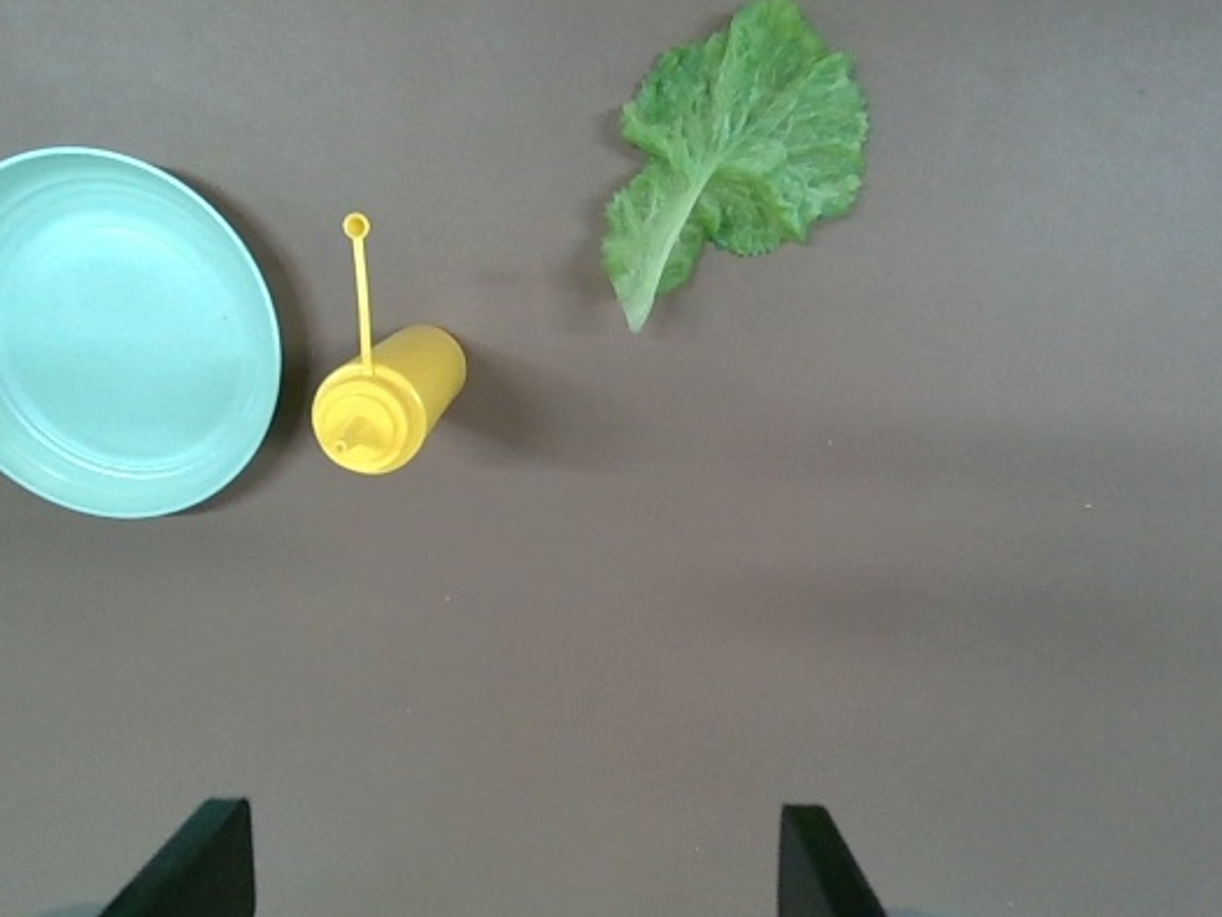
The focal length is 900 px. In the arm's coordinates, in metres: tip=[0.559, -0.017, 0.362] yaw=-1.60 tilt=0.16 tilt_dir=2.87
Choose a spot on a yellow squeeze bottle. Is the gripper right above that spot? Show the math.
Yellow squeeze bottle: pixel (378, 406)
Where the gripper would land: (581, 432)
Gap right in the picture ~ -0.076 m
Gap up in the picture ~ 0.042 m
Picture right, in the arm's axes = (cos(yaw), sin(yaw)) = (cos(-1.60), sin(-1.60)) = (-0.029, -1.000)
Picture up, in the arm's axes = (-sin(yaw), cos(yaw)) = (1.000, -0.029)
Move = gap right * picture right + gap up * picture up = -0.076 * (-0.029, -1.000) + 0.042 * (1.000, -0.029) = (0.044, 0.075) m
Target = tip + move = (0.559, -0.017) + (0.044, 0.075) = (0.603, 0.058) m
Distance to move = sqrt(0.044**2 + 0.075**2) = 0.087 m
Lined up (within 0.02 m)? 0.087 >= 0.02, so no
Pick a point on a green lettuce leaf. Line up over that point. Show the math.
Green lettuce leaf: pixel (750, 115)
Where the gripper would land: (581, 432)
Gap right in the picture ~ 0.087 m
Gap up in the picture ~ 0.165 m
Picture right, in the arm's axes = (cos(yaw), sin(yaw)) = (cos(-1.60), sin(-1.60)) = (-0.029, -1.000)
Picture up, in the arm's axes = (-sin(yaw), cos(yaw)) = (1.000, -0.029)
Move = gap right * picture right + gap up * picture up = 0.087 * (-0.029, -1.000) + 0.165 * (1.000, -0.029) = (0.162, -0.092) m
Target = tip + move = (0.559, -0.017) + (0.162, -0.092) = (0.721, -0.109) m
Distance to move = sqrt(0.162**2 + (-0.092)**2) = 0.186 m
Already lined up (within 0.02 m)? 0.186 >= 0.02, so no
